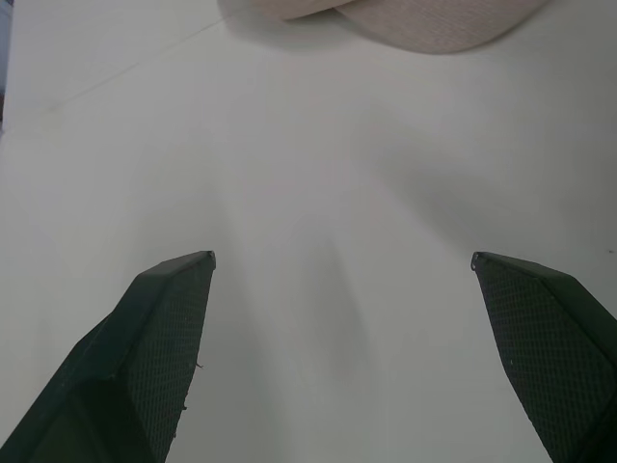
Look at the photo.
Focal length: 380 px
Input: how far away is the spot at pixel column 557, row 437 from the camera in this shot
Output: About 6.9 cm
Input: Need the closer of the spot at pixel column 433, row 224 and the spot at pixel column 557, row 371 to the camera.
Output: The spot at pixel column 557, row 371
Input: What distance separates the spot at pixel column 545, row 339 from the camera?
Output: About 7.2 cm
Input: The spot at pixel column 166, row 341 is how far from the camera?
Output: About 6.9 cm
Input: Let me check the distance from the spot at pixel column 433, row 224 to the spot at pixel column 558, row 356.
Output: About 11.7 cm
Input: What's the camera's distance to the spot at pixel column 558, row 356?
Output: About 6.9 cm
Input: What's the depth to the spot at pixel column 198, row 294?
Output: About 8.8 cm
